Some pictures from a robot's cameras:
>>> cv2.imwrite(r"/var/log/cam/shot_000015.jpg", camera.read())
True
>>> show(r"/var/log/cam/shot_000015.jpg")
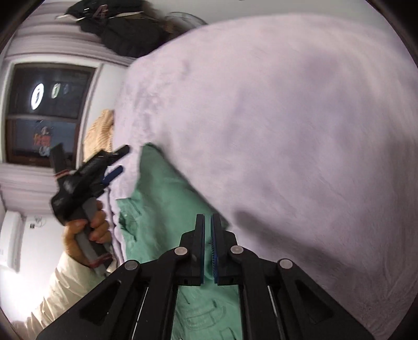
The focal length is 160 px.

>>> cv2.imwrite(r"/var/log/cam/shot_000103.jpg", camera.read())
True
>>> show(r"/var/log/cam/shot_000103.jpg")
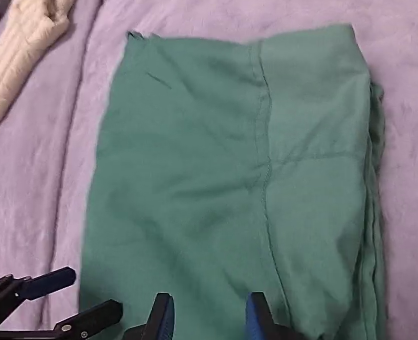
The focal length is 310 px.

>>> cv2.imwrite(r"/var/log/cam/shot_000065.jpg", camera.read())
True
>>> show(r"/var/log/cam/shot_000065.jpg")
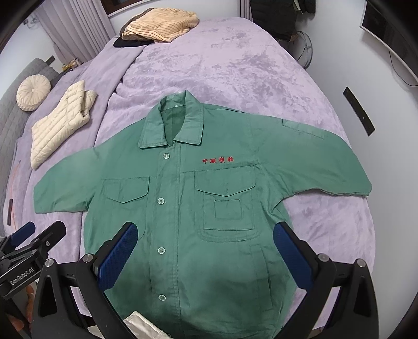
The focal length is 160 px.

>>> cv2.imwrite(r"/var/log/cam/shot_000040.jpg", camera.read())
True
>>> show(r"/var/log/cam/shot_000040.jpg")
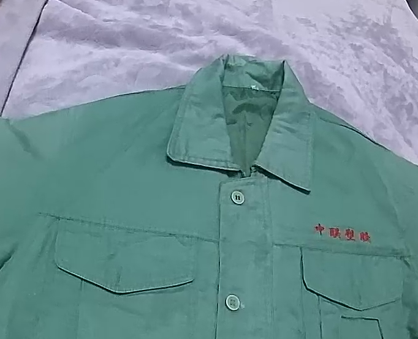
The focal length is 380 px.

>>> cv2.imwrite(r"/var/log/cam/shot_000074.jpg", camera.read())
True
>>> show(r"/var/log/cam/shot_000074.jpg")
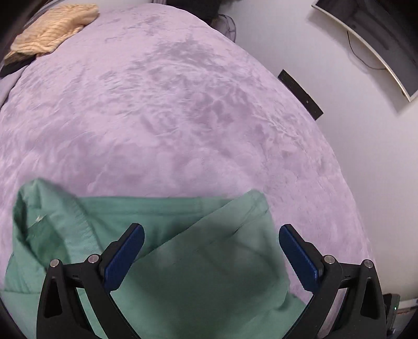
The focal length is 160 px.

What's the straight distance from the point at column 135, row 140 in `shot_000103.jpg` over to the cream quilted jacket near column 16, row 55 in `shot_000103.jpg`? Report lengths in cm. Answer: Roughly 44.8cm.
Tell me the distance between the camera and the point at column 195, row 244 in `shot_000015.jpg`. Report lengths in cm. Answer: Estimated at 8.5cm.
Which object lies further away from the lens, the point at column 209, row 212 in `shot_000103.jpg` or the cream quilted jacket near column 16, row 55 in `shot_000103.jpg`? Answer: Looks like the cream quilted jacket near column 16, row 55 in `shot_000103.jpg`.
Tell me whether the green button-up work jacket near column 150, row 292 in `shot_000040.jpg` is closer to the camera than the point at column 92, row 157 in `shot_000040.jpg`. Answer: yes
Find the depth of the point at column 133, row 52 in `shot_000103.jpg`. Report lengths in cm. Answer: Close to 30.5cm.
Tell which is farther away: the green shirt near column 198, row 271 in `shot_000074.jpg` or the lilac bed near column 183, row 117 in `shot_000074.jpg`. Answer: The lilac bed is further away.
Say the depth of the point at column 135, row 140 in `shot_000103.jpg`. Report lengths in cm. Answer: It's about 25.9cm away.
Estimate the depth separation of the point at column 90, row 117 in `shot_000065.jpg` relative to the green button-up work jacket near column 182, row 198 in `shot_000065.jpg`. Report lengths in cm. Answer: 15.5cm.
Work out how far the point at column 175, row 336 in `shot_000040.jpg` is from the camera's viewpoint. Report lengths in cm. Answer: The depth is 28.2cm.
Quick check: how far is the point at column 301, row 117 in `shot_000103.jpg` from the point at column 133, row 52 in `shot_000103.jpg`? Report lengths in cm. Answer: Roughly 20.3cm in a straight line.
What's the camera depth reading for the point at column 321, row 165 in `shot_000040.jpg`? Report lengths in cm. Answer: Depth: 43.0cm.
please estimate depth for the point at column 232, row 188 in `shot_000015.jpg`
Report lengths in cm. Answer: Around 13.4cm.
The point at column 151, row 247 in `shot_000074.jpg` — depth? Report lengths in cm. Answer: It's about 13.5cm away.
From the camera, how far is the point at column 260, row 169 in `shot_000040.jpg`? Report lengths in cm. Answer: About 40.2cm.
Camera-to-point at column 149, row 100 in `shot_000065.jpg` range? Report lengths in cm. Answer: 44.0cm, roughly.
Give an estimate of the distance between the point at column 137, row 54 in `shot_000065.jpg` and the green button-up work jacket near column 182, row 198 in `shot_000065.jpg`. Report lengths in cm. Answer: Just about 84.4cm.
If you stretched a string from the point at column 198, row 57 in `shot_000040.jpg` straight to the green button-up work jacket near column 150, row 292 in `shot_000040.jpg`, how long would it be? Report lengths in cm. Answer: I get 31.6cm.
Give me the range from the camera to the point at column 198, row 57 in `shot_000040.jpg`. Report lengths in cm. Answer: The point at column 198, row 57 in `shot_000040.jpg` sits about 49.0cm away.
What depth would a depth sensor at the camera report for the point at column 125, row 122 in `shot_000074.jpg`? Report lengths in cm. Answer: About 17.7cm.
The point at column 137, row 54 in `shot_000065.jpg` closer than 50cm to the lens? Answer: no
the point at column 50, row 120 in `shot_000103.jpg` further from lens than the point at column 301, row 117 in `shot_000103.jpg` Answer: yes
